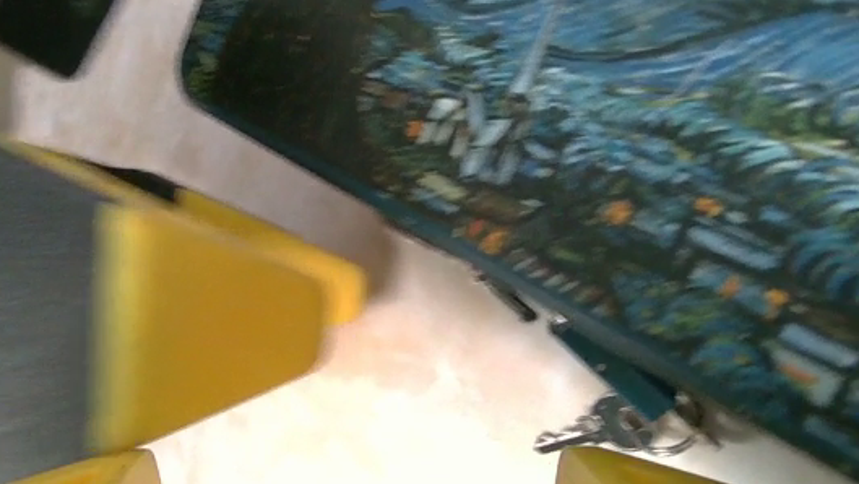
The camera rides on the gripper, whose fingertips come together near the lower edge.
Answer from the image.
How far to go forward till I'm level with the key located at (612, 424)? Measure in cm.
4.2

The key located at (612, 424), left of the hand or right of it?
right

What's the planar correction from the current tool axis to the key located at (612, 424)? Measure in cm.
5.7 to the right; 2.8 down

